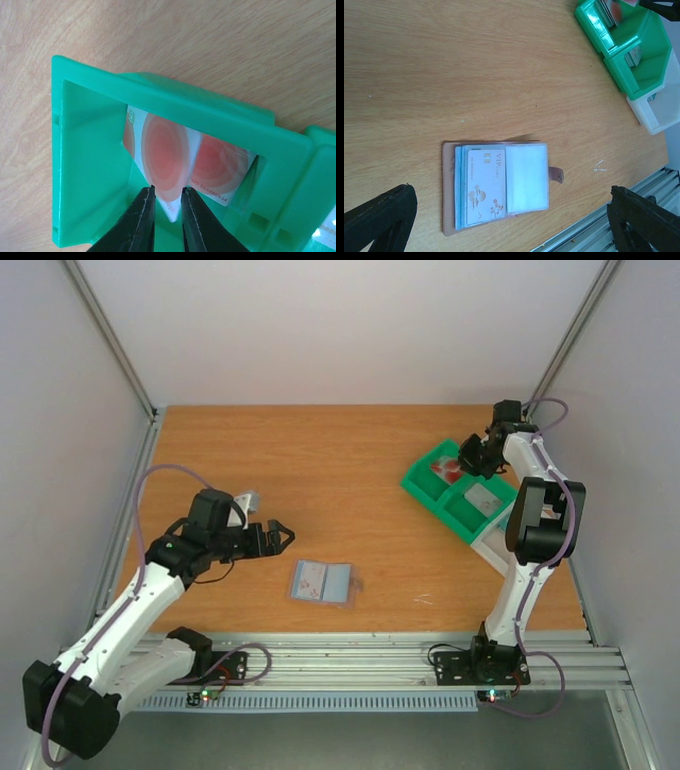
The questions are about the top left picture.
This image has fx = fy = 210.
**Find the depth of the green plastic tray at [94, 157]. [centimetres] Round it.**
15 centimetres

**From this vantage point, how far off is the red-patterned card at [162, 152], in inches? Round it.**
5 inches

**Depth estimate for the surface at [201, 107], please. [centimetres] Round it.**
7 centimetres

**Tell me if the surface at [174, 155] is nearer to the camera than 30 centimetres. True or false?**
True

